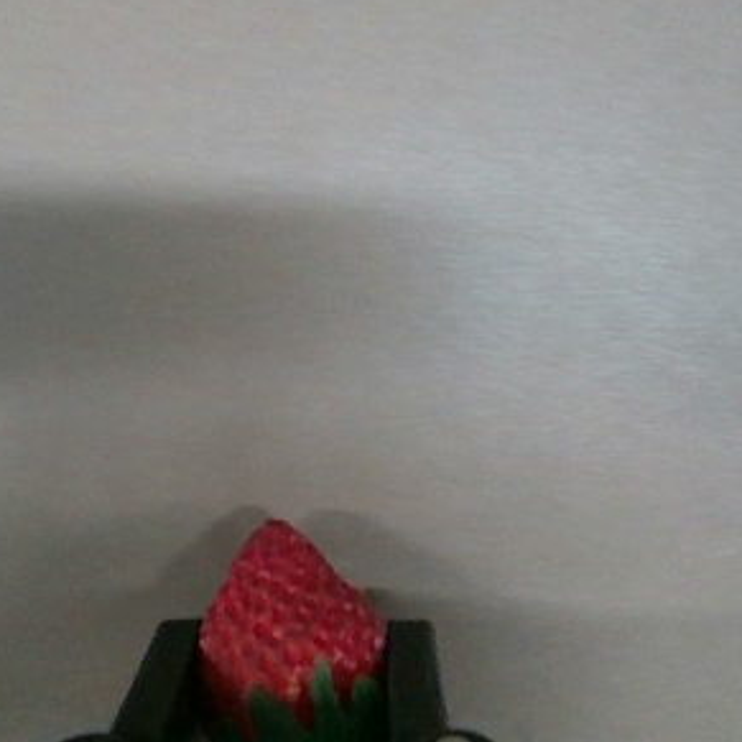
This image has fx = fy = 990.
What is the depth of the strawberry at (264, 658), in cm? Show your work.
True span ≈ 2.8 cm
Opposite edges: (199, 661), (385, 655)
Apparent span = √((385 - 199)² + (661 - 655)²) = 186 px
Distance = focal length × true span / apparent span = 990 × 2.8 / 186 = 14.9 cm
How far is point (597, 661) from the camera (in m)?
0.174
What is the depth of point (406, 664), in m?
0.142
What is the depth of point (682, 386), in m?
0.171
